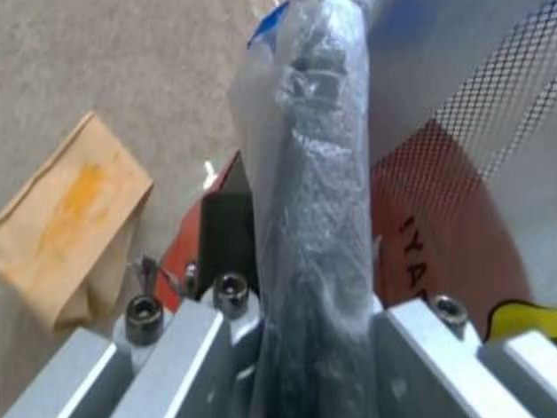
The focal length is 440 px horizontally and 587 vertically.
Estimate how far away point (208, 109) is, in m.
0.52
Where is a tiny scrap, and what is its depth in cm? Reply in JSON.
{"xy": [57, 243], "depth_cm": 34.3}
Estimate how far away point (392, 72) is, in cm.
17.3
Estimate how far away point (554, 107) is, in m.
0.17
